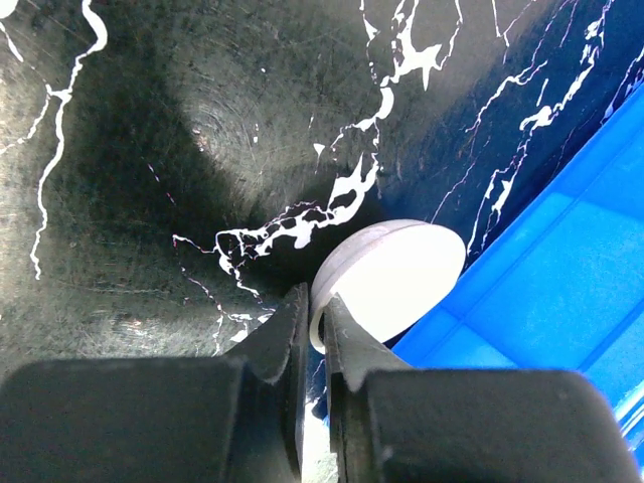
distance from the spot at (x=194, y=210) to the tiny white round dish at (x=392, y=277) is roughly 8 cm
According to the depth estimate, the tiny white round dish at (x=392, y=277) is 15 cm from the camera.
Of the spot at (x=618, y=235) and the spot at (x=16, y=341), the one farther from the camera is the spot at (x=618, y=235).
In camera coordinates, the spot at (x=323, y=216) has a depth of 14 cm.
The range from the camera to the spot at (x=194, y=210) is 12 cm.
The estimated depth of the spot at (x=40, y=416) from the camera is 3 cm.
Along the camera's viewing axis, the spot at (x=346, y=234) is 15 cm out.
